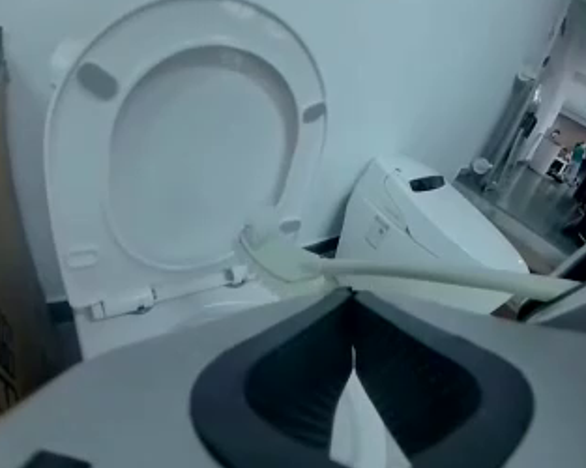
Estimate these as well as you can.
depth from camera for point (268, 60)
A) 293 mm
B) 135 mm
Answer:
A) 293 mm
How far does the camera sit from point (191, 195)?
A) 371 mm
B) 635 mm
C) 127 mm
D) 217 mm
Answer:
A) 371 mm
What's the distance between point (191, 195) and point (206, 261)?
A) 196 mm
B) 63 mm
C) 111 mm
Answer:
C) 111 mm
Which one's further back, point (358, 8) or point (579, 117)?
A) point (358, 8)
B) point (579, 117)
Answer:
B) point (579, 117)
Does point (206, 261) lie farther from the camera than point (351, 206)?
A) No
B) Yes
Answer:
A) No
